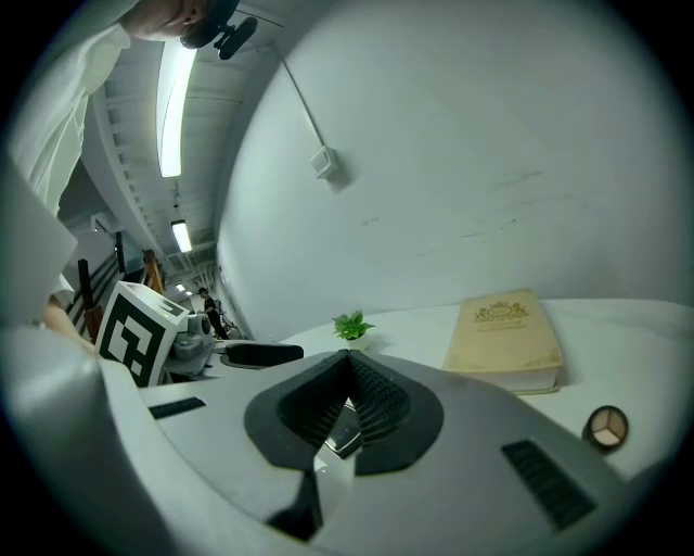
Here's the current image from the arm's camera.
From point (348, 192), how far is point (421, 355) in centimetres? Just the number.
54.7

For point (441, 188) and point (384, 165), which is farther from the camera?
point (384, 165)

Compare the depth of point (245, 295) and point (465, 304); which is closer to the camera?
point (465, 304)

